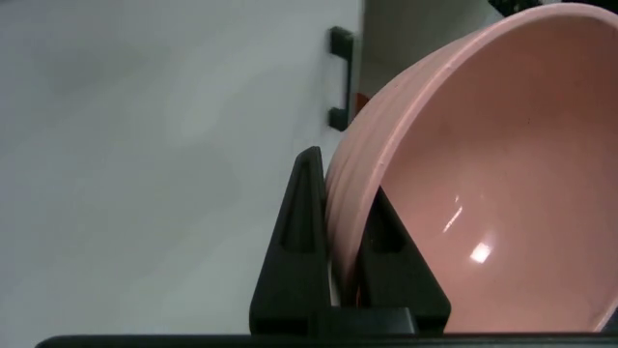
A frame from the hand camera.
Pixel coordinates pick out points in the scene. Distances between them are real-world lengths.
Any idea how far pixel (281, 177) is from pixel (217, 283)? Tell me briefly. Answer: Roughly 12.5 centimeters.
How distant is pixel (573, 233) from pixel (47, 225)? Answer in a sentence. Answer: My estimate is 26.7 centimeters.
Pixel (142, 30) or pixel (418, 30): which one is nearer the camera? Answer in a sentence. Answer: Pixel (142, 30) is closer.
Estimate the camera's range to pixel (47, 225). Tell me briefly. Answer: Looks like 16.8 centimeters.
Can you tell how far pixel (573, 233) is from the camera? Answer in a sentence. Answer: It's roughly 15.3 centimeters from the lens.
